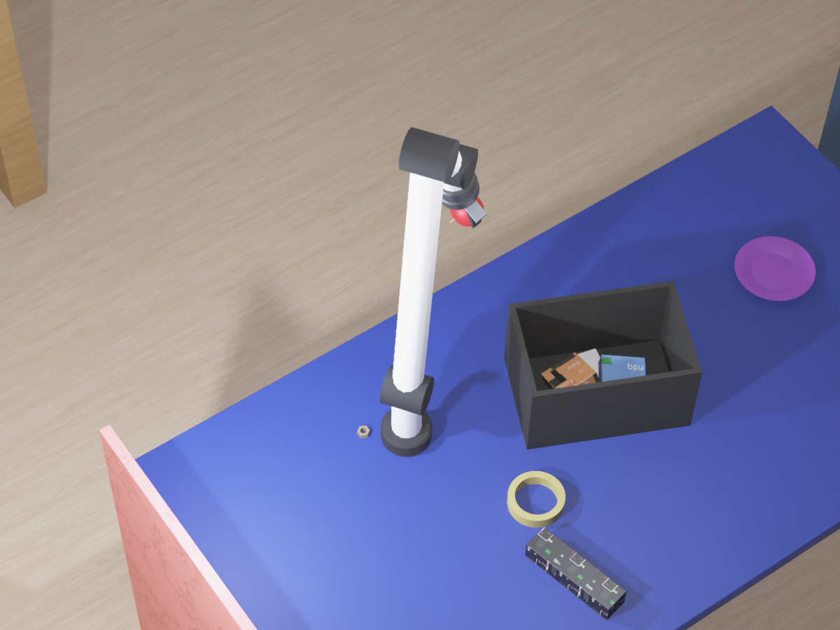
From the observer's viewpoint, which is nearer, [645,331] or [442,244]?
[645,331]

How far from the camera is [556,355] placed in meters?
3.783

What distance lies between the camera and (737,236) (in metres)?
3.953

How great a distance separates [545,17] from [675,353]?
1.737 metres

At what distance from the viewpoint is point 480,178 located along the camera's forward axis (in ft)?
16.091

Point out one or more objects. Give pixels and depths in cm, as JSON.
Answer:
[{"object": "box", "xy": [570, 373], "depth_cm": 367.8}]

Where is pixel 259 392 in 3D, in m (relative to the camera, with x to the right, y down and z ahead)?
(-0.290, 0.140, 3.730)

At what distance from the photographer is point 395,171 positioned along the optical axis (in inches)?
193.44

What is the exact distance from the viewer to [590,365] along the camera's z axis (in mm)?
3732

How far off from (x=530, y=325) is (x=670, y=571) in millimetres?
506

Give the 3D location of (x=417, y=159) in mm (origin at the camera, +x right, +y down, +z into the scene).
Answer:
(-4, -237, 3146)

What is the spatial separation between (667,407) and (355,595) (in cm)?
64.3

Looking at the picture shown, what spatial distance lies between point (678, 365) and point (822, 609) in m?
0.849

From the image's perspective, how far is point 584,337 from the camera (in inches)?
147.73

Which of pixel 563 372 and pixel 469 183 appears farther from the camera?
pixel 563 372

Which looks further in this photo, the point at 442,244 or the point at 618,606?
the point at 442,244

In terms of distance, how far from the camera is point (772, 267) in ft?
12.813

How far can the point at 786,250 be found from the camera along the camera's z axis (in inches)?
154.42
